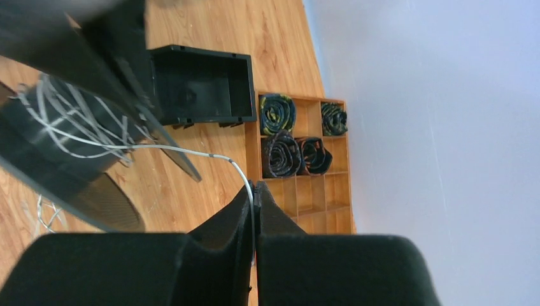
**Question:** Depth of the spot at pixel (x=151, y=79) from the viewer?
**Answer:** Maybe 0.145 m.

**Question:** whats closer to the camera the spot at pixel (x=521, y=155) or the spot at pixel (x=391, y=78)
**Answer:** The spot at pixel (x=521, y=155), I think.

**Question:** What's the range from the camera to the spot at pixel (x=464, y=71)?
**Answer:** The depth is 0.462 m.

**Question:** Between the spot at pixel (x=176, y=22) and the spot at pixel (x=521, y=155), what's the distance?
**Answer:** I'd say 0.622 m.

**Question:** In this picture, how far from the camera is the spot at pixel (x=75, y=129)?
**Answer:** Somewhere near 0.176 m.

